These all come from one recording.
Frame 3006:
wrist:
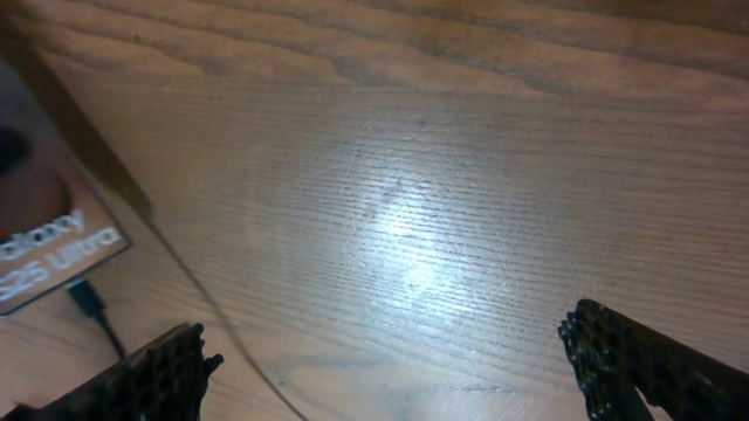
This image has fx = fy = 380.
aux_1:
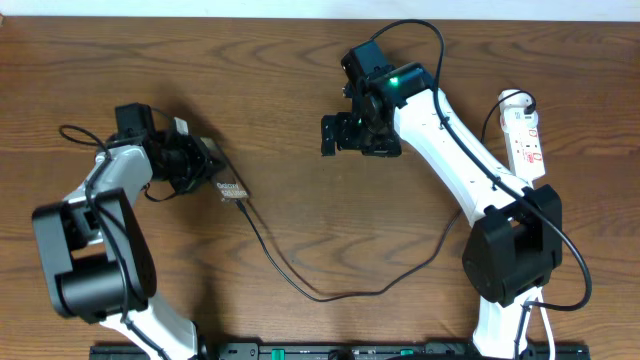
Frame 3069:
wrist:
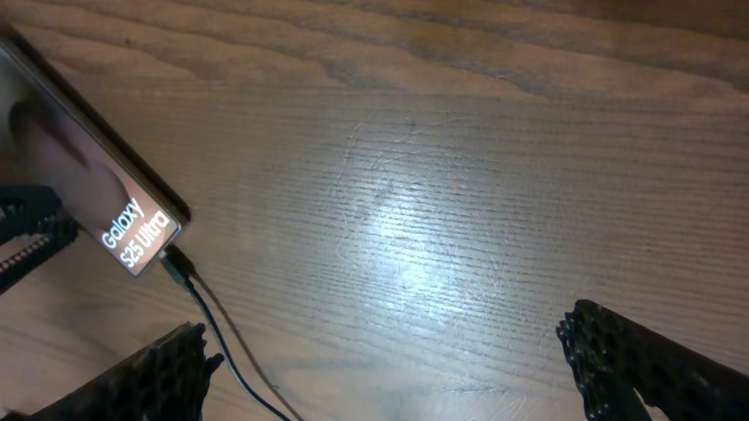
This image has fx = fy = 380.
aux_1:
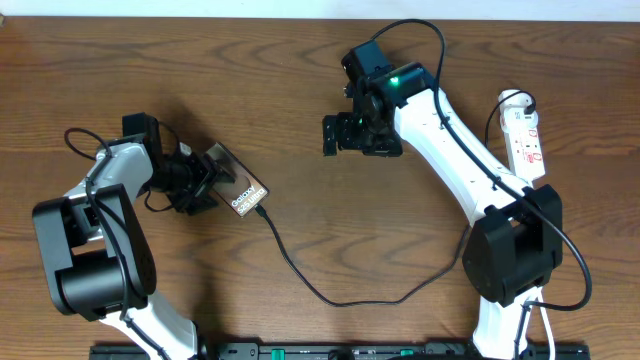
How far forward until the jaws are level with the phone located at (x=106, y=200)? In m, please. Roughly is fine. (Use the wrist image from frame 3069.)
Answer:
About 0.16 m along the axis.
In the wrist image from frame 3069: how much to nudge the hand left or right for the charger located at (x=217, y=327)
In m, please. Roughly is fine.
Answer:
0.12 m to the left.
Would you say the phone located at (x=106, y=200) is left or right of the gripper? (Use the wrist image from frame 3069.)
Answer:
Confirmed: left.
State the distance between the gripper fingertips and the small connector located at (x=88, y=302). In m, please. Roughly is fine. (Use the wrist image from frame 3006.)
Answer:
I'd put it at 0.34 m.
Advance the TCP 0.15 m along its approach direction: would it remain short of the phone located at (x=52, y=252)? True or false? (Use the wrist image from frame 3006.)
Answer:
False.
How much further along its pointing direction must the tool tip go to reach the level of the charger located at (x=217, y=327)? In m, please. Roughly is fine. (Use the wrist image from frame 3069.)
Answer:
0.15 m forward.
